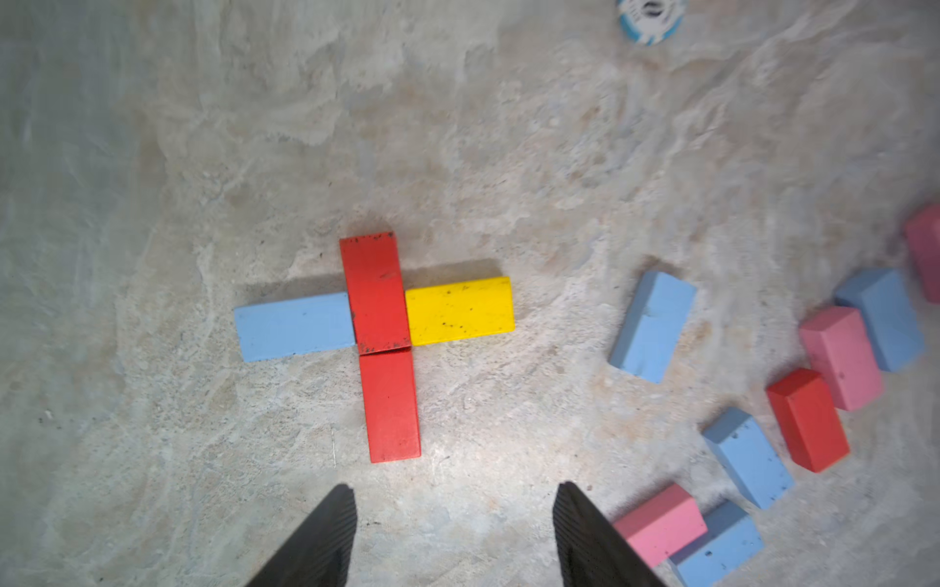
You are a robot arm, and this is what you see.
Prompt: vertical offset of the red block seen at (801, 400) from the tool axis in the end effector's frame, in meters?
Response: Down: 0.056 meters.

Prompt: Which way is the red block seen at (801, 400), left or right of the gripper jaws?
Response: Right.

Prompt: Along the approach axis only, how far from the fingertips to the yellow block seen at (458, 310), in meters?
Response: Approx. 0.099 meters.

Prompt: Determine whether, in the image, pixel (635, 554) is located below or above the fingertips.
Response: Below.

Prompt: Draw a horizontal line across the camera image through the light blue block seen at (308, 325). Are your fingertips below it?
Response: Yes.

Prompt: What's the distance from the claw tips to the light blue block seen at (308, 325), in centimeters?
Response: Approx. 12.0 centimeters.

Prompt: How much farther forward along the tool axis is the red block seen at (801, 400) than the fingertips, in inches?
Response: Approx. 3.9 inches.

